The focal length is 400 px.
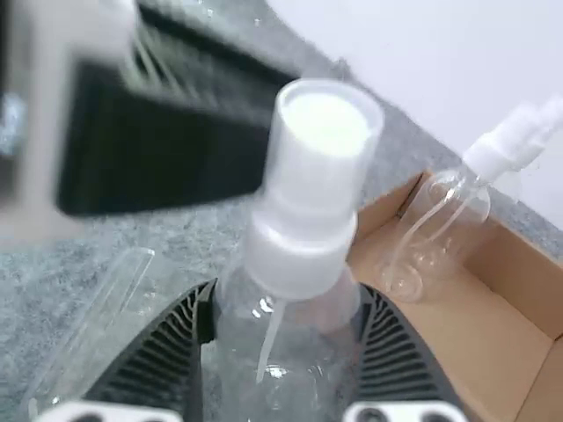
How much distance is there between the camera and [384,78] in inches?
19.59

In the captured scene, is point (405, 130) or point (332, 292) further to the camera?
point (405, 130)

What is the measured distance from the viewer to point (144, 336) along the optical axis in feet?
0.31

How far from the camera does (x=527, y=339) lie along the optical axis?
11.48 inches

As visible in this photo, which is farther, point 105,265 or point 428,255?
point 428,255

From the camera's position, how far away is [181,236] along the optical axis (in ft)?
0.89

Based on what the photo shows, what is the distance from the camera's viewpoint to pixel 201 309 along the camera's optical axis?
0.11 m

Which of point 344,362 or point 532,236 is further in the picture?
point 532,236

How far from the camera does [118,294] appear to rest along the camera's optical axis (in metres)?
0.23

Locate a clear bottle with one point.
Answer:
[286, 347]

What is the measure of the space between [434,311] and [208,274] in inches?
6.39

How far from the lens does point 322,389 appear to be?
0.379 ft

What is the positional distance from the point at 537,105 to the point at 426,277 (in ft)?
0.74

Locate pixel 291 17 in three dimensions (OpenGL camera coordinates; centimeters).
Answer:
(0.2, 28.1, -57.5)

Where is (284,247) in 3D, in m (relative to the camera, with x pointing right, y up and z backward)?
(-0.001, -0.008, -0.086)

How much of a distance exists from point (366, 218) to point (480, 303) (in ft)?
0.36

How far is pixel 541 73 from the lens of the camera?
14.86 inches

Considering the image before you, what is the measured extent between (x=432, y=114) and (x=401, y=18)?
4.56 inches
